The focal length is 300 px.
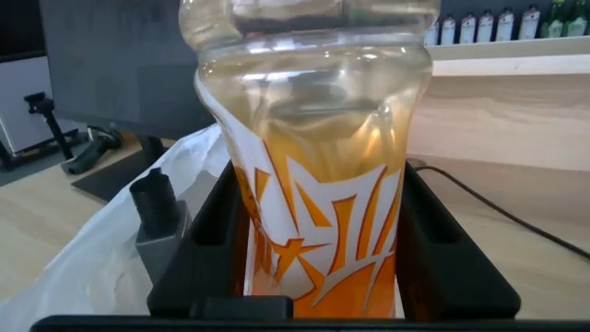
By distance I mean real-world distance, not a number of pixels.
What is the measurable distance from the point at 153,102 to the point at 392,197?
0.435 m

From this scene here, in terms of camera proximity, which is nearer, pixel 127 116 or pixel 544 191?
pixel 544 191

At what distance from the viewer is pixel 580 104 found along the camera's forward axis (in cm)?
38.0

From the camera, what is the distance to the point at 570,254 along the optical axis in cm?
29.4

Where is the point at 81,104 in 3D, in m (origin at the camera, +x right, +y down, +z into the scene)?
(-0.401, -0.123, 0.571)

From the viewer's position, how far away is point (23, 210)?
0.523 metres

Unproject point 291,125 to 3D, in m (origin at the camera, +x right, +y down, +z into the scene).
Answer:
(0.000, -0.011, 0.074)

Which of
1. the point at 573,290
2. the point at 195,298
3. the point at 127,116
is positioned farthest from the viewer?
the point at 127,116

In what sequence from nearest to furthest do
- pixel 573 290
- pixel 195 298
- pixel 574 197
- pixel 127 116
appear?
pixel 195 298, pixel 573 290, pixel 574 197, pixel 127 116

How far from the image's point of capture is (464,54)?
36.6cm

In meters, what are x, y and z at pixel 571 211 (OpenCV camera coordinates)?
(0.322, 0.048, 0.348)

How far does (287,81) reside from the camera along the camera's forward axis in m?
0.072

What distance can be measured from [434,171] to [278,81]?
1.455ft

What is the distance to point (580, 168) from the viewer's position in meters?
0.413

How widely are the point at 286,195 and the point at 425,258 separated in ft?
0.125

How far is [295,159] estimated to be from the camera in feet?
0.250

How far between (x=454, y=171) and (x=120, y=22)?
1.797ft

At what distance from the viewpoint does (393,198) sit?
3.32 inches

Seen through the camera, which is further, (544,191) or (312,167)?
(544,191)

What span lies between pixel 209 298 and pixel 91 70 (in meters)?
0.602

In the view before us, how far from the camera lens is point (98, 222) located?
275 mm

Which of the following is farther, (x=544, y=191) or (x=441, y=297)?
(x=544, y=191)

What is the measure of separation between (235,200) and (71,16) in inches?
25.10
